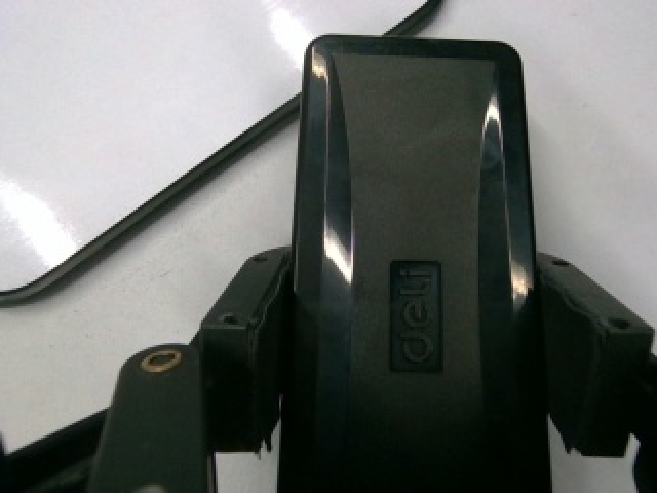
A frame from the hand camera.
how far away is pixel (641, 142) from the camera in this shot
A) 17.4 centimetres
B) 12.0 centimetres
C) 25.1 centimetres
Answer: B
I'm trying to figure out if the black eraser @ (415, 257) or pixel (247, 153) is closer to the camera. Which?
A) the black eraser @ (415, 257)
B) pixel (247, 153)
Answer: A
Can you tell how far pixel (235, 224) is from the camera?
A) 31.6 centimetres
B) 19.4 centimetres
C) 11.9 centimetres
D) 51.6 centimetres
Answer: C
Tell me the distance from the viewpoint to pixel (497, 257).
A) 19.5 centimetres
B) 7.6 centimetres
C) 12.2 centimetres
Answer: B
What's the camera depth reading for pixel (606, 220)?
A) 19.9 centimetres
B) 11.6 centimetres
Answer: B
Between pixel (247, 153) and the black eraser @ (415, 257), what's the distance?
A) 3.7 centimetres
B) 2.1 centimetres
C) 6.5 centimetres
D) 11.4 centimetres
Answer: C
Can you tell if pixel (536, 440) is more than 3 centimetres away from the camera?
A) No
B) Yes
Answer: B
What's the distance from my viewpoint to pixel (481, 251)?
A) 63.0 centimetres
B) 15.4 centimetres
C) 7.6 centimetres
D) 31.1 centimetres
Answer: C
